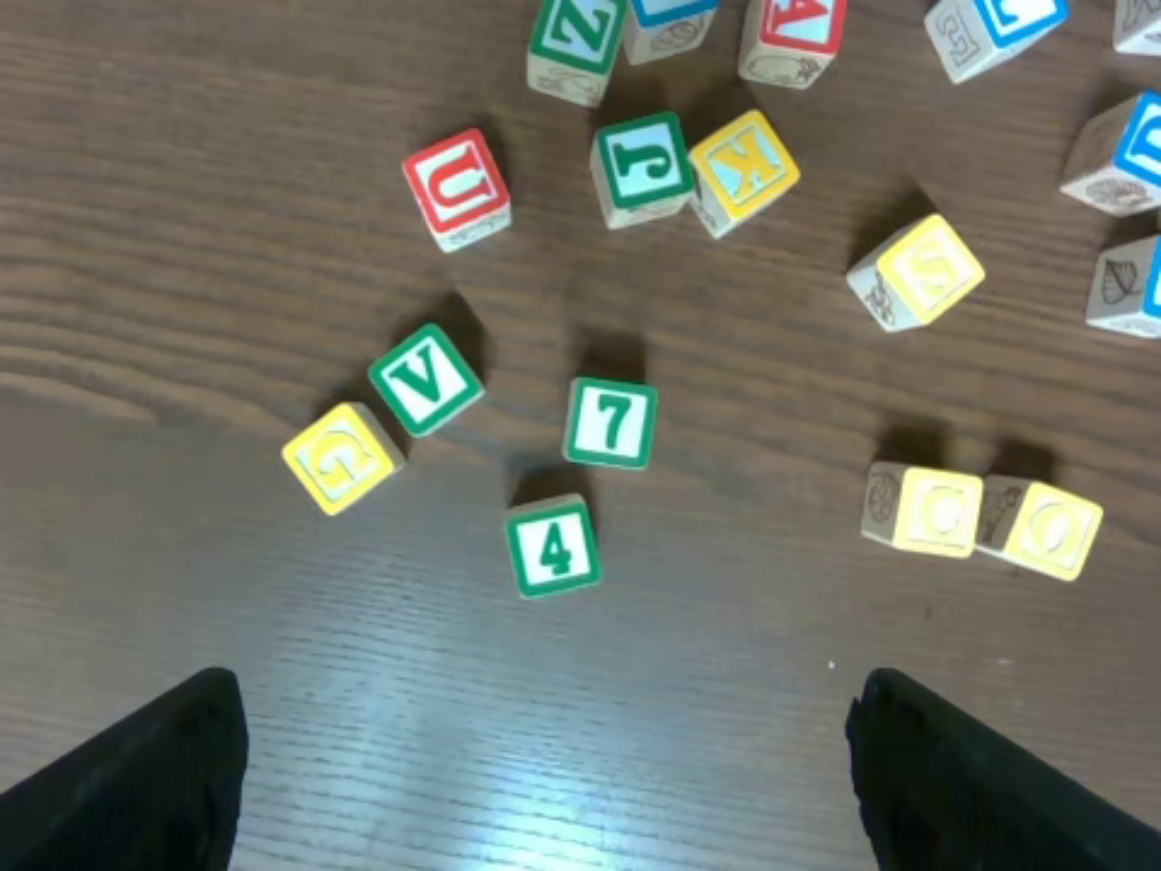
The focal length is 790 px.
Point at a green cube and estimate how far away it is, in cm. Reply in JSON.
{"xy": [426, 383], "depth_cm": 27.9}
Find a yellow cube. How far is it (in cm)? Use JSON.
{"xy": [339, 456], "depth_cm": 27.9}
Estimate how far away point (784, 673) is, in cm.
31.5
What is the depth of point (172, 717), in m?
0.081
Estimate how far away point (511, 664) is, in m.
0.313
